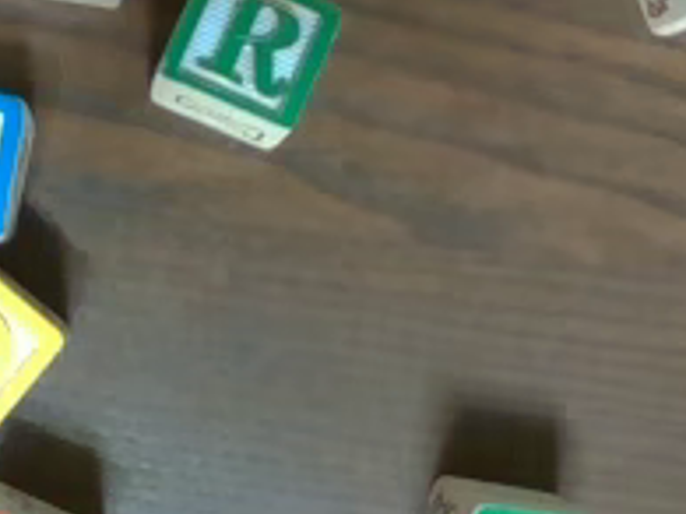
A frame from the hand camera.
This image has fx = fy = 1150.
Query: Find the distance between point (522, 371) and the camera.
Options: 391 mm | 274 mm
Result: 274 mm
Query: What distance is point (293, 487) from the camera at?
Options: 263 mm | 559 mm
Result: 263 mm
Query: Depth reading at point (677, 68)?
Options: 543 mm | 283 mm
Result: 283 mm
